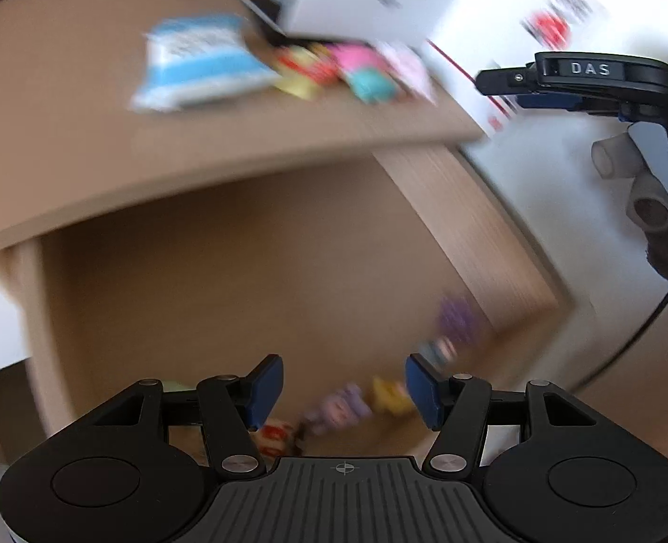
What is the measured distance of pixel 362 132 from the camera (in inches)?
10.70

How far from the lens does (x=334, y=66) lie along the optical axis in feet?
0.963

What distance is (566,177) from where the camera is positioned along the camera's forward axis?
1.147 ft

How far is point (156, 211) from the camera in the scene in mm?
322

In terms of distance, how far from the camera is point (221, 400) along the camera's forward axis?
0.282 ft

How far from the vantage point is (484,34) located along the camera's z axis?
1.086 ft

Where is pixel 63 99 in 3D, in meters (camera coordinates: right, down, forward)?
(-0.198, -0.125, 0.179)

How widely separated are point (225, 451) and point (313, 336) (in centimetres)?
25.5

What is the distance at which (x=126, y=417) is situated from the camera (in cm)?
7.5

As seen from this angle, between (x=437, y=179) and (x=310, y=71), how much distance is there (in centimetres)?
22.8

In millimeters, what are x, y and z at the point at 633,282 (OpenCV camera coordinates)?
(360, 13, 316)

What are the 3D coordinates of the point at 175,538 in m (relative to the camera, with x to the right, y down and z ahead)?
(-0.024, 0.039, 0.038)

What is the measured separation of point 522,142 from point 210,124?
35.9cm

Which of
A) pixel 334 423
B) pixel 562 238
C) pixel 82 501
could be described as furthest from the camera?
pixel 562 238

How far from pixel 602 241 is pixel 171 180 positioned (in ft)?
1.449

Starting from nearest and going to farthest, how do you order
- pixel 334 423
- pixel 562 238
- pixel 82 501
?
1. pixel 82 501
2. pixel 334 423
3. pixel 562 238

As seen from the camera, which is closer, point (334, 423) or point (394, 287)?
point (334, 423)

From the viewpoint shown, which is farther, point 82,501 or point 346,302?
point 346,302

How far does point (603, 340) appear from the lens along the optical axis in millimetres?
360

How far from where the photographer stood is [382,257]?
402mm

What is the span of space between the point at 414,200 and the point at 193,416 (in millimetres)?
431

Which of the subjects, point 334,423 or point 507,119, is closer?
point 334,423

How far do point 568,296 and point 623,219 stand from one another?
0.124m
